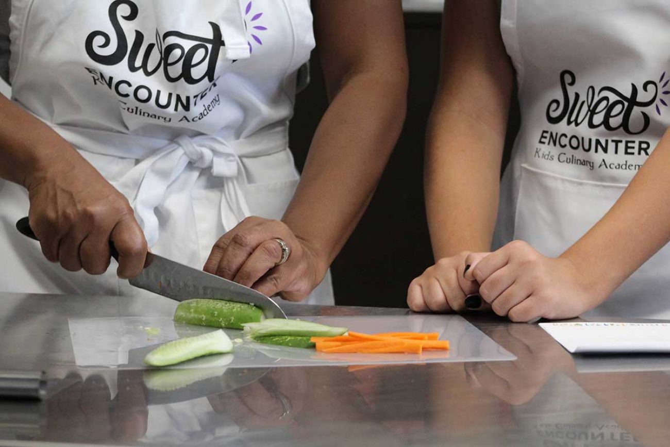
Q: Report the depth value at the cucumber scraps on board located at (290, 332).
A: 1.44 metres
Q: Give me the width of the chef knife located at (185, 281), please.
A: 0.04 metres
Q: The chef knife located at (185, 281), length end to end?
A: 0.32 metres
